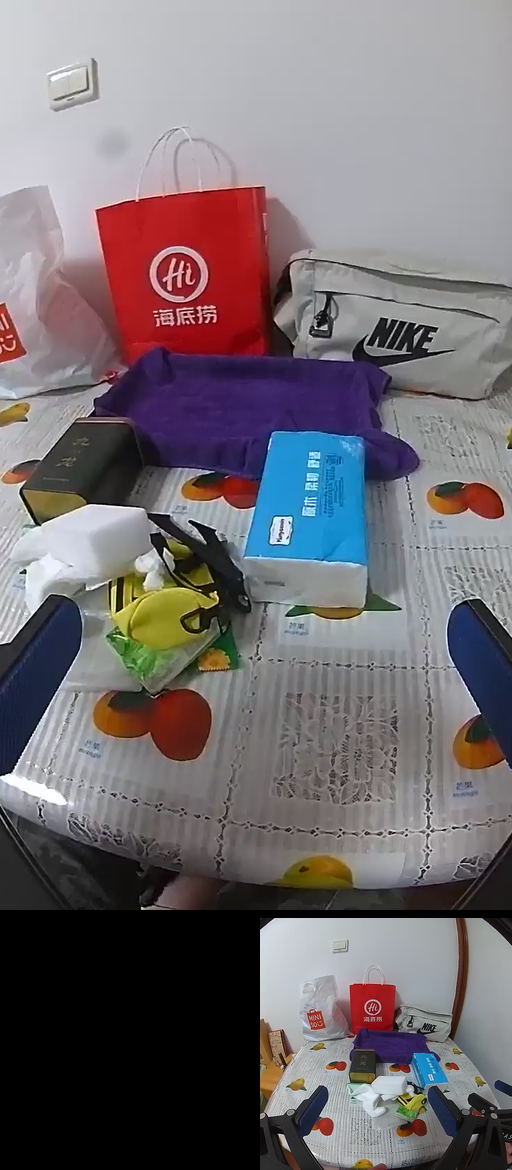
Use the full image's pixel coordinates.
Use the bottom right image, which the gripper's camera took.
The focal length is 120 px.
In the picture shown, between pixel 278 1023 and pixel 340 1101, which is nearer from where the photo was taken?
pixel 340 1101

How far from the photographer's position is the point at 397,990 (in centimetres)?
67.4

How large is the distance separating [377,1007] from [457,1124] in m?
0.59

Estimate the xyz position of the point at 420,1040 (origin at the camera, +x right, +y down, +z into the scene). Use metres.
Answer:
(0.178, -0.021, 0.605)

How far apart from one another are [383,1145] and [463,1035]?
0.84 metres

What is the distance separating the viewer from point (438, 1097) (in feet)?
0.29

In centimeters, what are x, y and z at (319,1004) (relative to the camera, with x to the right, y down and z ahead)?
(-28.9, -18.1, 44.8)

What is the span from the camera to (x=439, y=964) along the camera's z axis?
60.9 cm

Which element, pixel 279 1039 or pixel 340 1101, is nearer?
pixel 340 1101

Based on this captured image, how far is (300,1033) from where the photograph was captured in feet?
2.24

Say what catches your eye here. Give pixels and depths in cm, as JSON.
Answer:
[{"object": "dark tin box", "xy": [362, 1067], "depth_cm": 34.8}, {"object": "white Miniso bag", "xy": [320, 1011], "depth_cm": 45.8}, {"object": "grey Nike bag", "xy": [425, 1024], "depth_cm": 62.5}, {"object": "blue tissue pack", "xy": [428, 1069], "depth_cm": 37.0}, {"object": "yellow-and-black bee pouch", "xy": [416, 1101], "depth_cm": 26.3}, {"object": "purple towel", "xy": [389, 1044], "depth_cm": 58.9}]

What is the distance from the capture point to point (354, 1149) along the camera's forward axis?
186 millimetres

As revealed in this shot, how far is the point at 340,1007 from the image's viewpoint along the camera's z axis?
663mm

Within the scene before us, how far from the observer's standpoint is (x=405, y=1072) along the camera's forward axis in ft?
1.42

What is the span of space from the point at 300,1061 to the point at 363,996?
16.77 inches

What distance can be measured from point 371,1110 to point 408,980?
69.9 centimetres

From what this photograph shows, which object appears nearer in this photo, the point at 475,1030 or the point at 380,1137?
the point at 380,1137

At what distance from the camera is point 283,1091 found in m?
0.27
